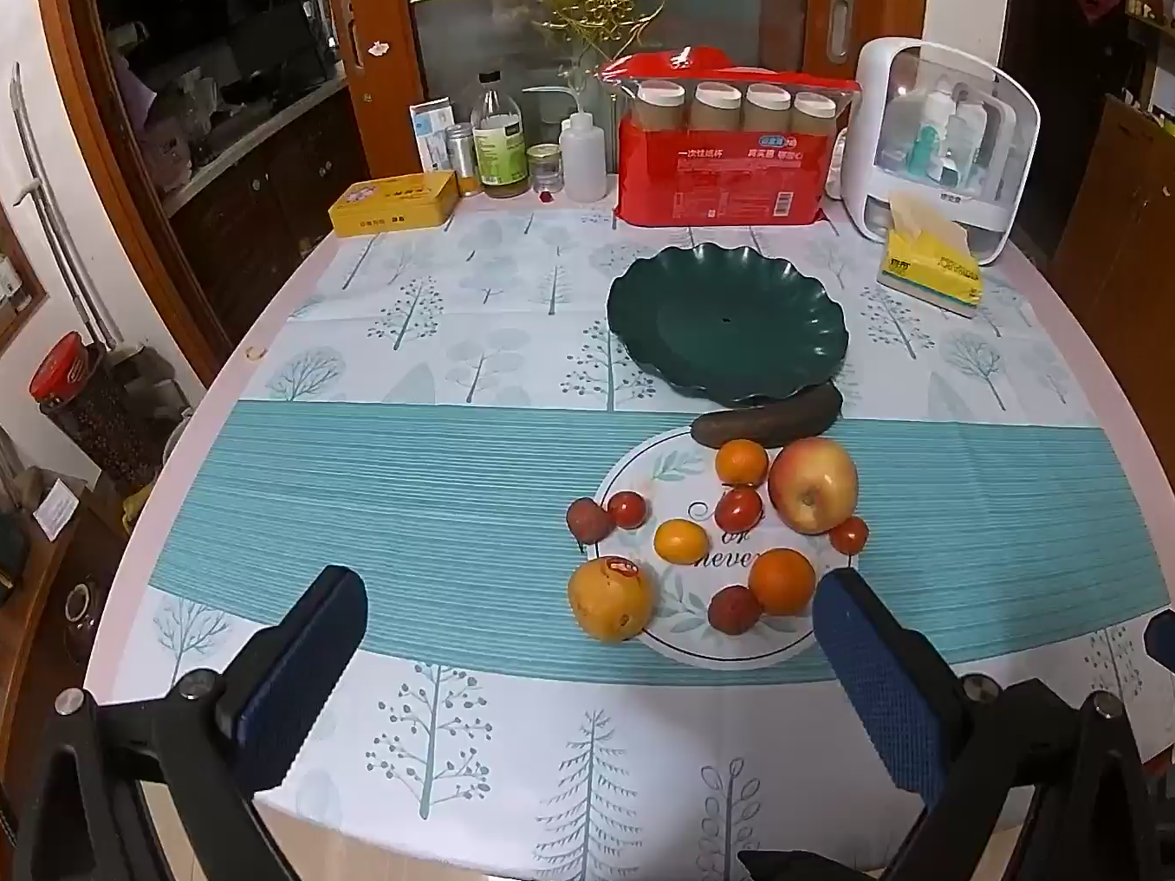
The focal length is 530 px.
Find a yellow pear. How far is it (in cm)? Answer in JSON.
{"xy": [608, 599], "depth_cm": 30.0}
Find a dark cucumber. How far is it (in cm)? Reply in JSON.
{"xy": [768, 418], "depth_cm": 40.4}
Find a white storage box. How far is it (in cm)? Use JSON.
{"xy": [938, 137], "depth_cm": 54.8}
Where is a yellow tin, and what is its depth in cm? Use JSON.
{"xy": [393, 202], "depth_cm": 68.1}
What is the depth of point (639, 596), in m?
0.307
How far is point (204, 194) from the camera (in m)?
1.119
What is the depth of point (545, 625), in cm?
33.8
